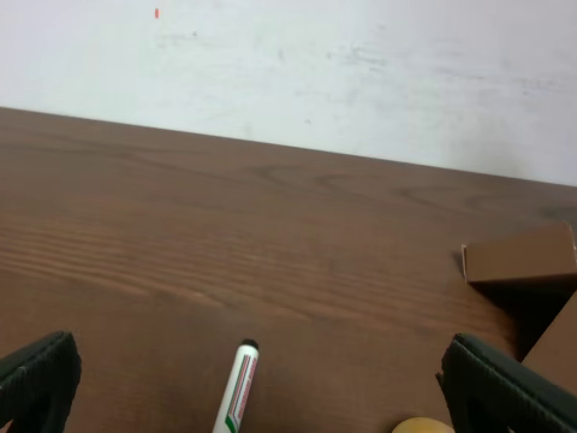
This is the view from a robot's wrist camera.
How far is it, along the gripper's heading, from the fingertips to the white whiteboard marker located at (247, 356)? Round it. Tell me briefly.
13 cm more.
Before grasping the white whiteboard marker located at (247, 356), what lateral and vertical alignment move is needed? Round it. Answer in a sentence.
Move 1 cm to the left and 13 cm down to align with the white whiteboard marker located at (247, 356).
